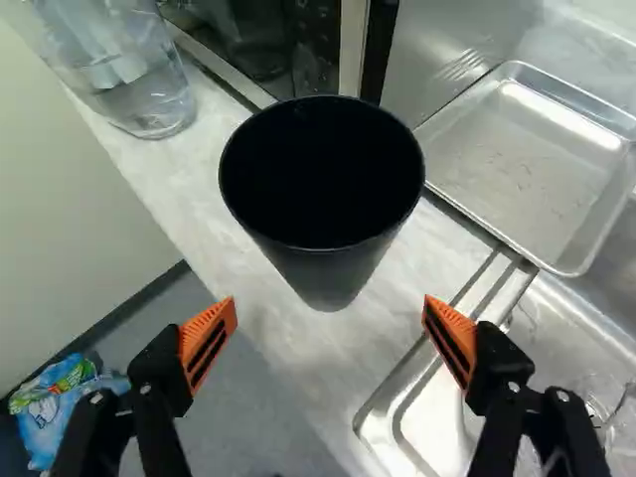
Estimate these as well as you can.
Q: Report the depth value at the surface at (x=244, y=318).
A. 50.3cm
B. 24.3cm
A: B
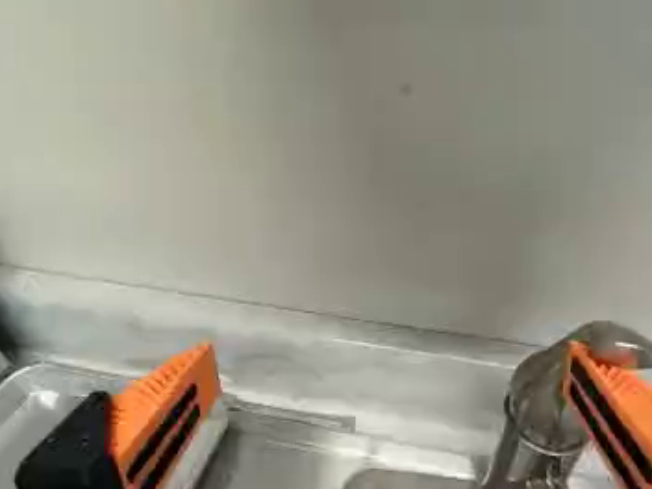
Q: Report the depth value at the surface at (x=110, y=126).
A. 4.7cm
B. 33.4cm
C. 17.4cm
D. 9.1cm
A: B
